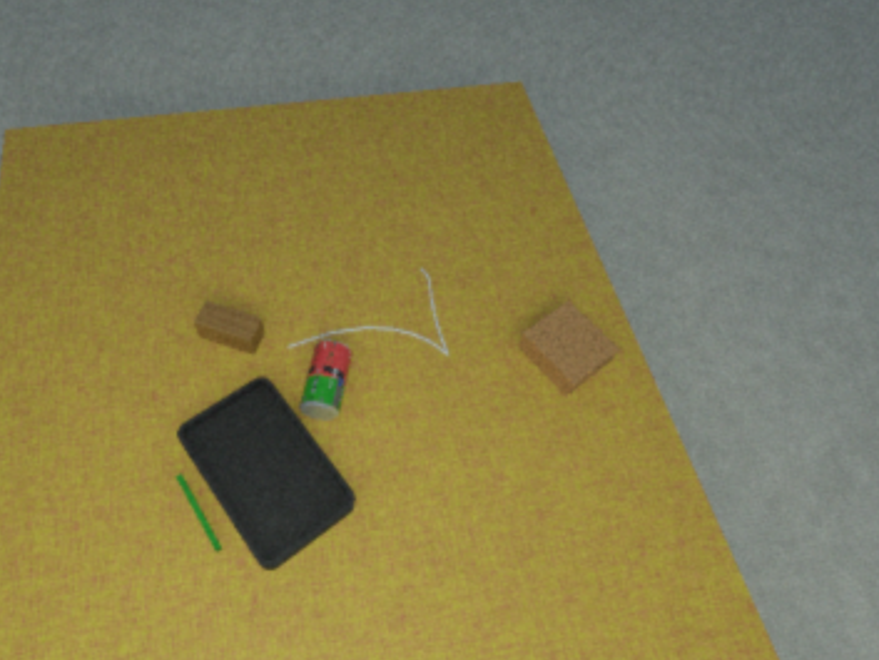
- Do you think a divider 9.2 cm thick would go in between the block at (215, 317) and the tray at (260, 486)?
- nope
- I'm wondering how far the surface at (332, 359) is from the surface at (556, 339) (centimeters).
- ~39.2 cm
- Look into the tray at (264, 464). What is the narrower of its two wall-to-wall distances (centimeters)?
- ~15.5 cm
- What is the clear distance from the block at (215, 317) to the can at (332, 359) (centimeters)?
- ~10.0 cm
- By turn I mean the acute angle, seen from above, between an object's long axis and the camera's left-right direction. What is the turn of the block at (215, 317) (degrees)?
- ~16 deg
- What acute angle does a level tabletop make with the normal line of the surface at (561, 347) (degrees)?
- ~89 deg
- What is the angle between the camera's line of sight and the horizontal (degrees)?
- ~59 deg
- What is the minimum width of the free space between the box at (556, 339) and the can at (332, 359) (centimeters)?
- ~30.0 cm
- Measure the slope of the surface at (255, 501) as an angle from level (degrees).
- ~0 deg
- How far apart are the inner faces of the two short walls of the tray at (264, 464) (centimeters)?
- ~25.4 cm
